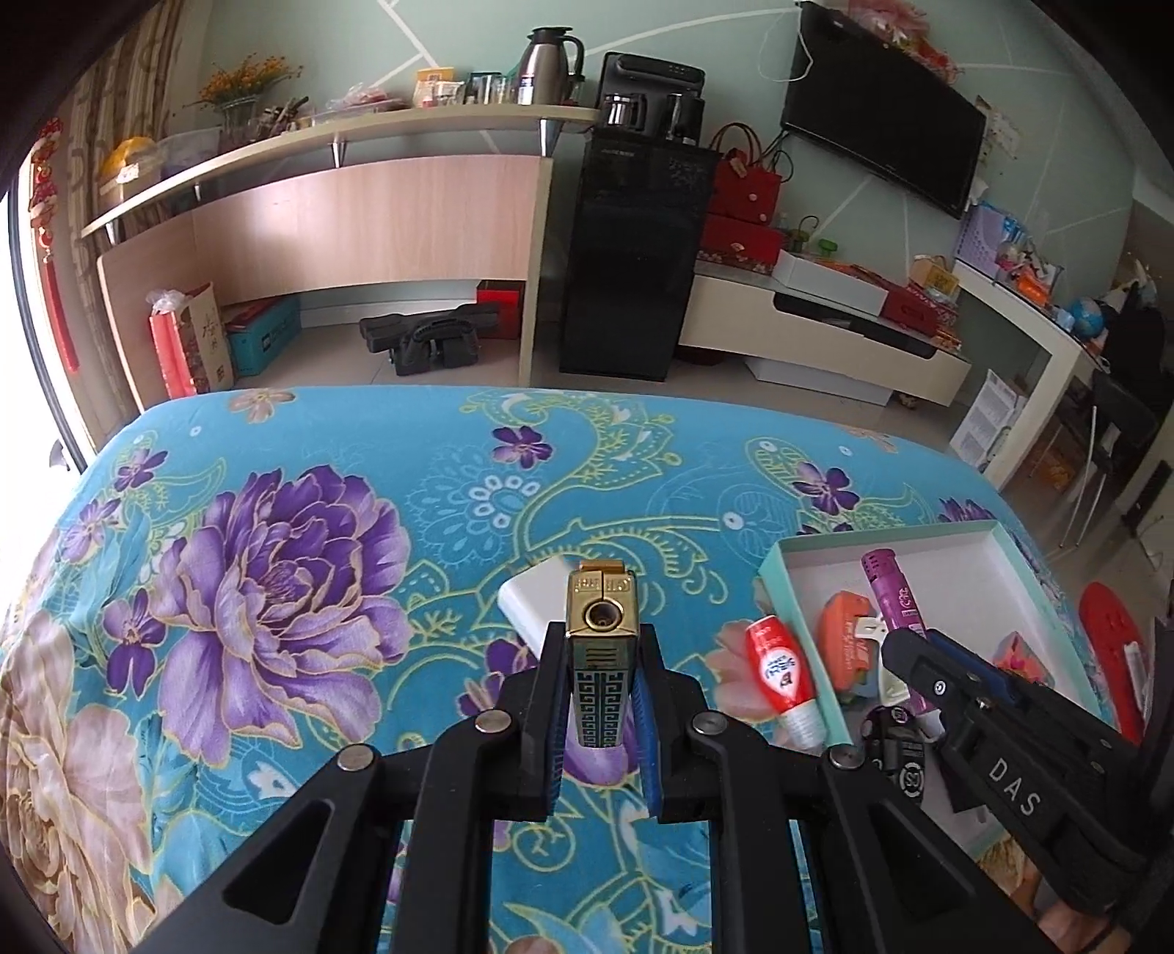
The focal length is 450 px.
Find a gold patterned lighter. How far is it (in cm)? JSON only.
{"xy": [601, 591], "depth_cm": 11.2}
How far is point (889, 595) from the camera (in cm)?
16.0
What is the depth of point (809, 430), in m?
0.393
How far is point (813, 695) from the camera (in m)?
0.201
